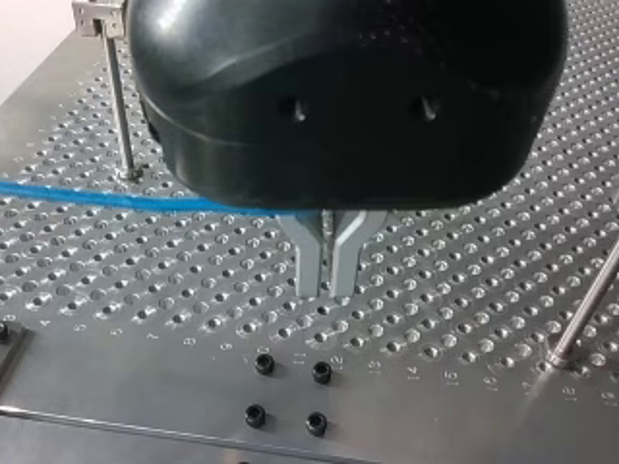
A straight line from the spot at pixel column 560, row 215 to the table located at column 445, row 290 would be 0.12 metres long.
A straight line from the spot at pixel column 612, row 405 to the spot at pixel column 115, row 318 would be 0.27 metres long.
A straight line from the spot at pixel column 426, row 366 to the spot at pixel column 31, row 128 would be 0.35 metres long.
